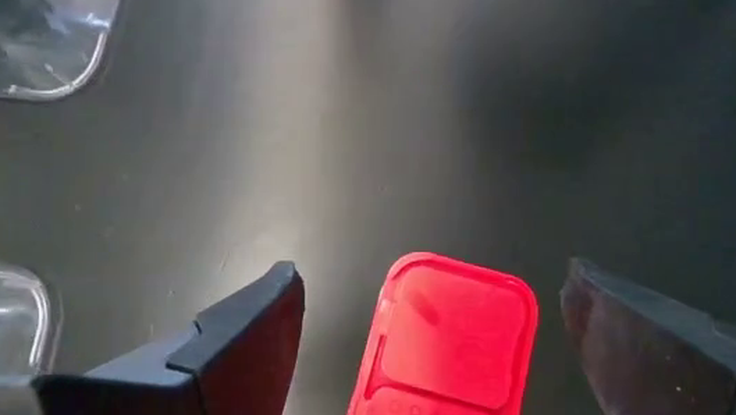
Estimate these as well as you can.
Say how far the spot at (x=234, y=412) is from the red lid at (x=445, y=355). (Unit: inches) 2.9
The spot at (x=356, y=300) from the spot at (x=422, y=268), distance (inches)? 3.3
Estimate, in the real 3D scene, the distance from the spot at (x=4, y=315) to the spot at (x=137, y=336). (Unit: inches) 2.4
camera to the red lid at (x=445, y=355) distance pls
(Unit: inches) 5.1
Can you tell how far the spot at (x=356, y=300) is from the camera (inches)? 8.5
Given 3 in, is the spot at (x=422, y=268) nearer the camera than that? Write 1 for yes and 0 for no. 0
